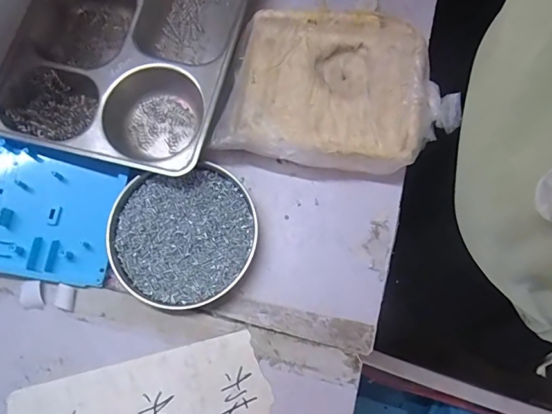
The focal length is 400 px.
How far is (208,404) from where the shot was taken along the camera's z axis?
0.351 meters

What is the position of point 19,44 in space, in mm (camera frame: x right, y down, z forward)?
(-262, -166, 413)

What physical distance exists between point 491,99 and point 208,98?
24.2 centimetres

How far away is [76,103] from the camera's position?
1.378ft

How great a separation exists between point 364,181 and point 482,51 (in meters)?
0.149

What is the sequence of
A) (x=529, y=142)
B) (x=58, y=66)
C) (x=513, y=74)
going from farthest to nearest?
(x=58, y=66)
(x=513, y=74)
(x=529, y=142)

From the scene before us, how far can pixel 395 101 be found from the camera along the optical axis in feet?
1.285

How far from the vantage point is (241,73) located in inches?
15.77

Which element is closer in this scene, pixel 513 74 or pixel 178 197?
pixel 513 74

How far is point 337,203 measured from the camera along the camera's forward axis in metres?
0.397

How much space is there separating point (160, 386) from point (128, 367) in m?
0.034

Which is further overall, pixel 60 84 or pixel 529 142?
pixel 60 84

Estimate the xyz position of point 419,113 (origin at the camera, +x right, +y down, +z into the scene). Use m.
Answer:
(0.134, -0.087, 0.376)

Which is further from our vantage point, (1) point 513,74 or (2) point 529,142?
(1) point 513,74

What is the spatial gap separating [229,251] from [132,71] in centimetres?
20.4

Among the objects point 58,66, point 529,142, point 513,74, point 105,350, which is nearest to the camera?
point 529,142

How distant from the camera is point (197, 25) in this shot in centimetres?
44.4

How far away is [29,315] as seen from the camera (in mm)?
374

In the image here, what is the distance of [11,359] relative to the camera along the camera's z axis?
365 millimetres

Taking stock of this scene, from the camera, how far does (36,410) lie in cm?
35.1

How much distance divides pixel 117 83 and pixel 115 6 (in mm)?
108

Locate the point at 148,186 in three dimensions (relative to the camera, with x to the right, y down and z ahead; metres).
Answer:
(-0.123, -0.020, 0.389)

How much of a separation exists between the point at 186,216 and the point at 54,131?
161 millimetres
